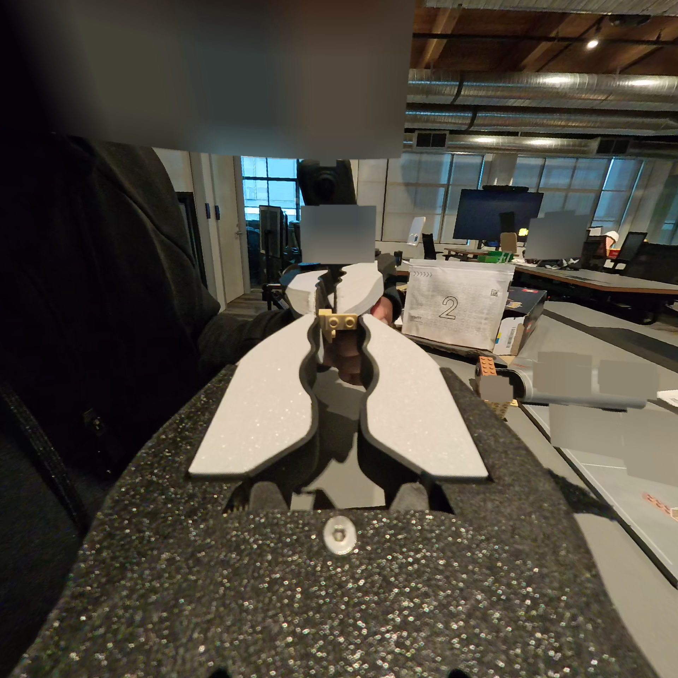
### Tell me the distance between the camera and the grey table at 587,488. Use centimetres.
About 22.9 cm.

### Tell me the distance between the camera and the white bag at 455,304. Use centimetres.
About 49.5 cm.

### Tell me the distance between the camera and the tan two-stud plate at 342,322. Use centimetres.
About 14.1 cm.

